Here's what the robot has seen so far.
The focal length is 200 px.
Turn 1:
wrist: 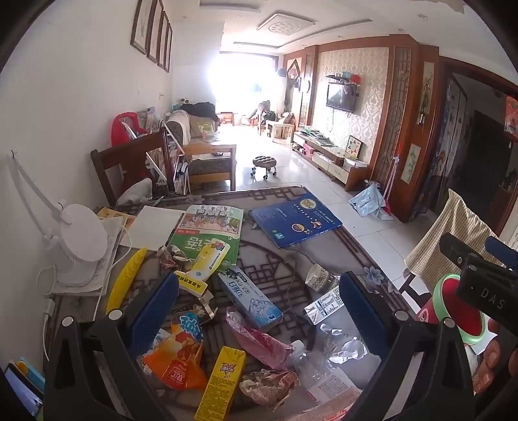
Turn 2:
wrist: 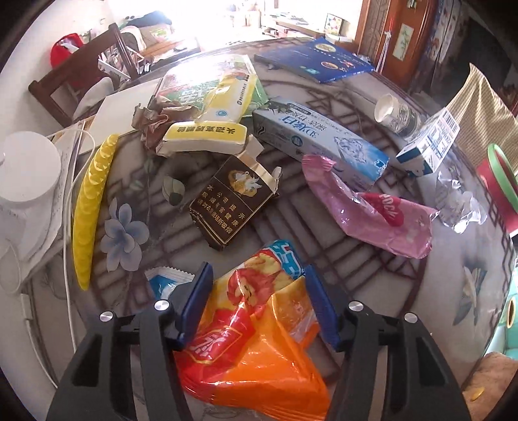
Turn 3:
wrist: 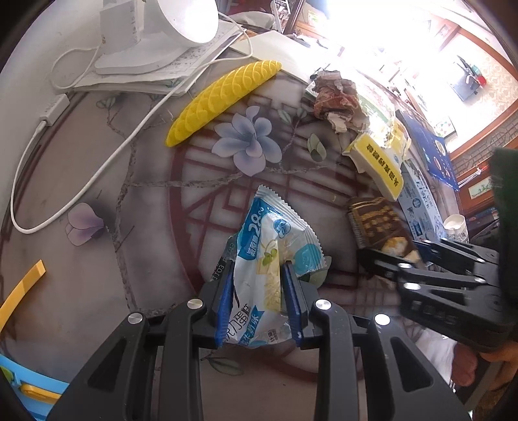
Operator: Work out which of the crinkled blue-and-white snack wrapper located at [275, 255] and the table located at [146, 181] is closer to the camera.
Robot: The crinkled blue-and-white snack wrapper
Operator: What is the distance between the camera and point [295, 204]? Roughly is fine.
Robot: 0.2 m
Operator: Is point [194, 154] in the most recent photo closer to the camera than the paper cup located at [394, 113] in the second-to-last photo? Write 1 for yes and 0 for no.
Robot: 1
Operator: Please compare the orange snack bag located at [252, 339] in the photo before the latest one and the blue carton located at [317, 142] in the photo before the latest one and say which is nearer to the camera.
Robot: The orange snack bag
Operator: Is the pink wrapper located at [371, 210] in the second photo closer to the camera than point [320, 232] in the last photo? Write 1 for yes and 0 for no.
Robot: 1
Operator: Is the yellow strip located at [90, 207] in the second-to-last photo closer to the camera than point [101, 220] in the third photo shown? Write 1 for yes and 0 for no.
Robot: 0
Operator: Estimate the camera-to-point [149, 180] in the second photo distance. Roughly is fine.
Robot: 0.2 m
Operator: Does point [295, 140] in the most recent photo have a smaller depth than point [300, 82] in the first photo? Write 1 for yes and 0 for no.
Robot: 1
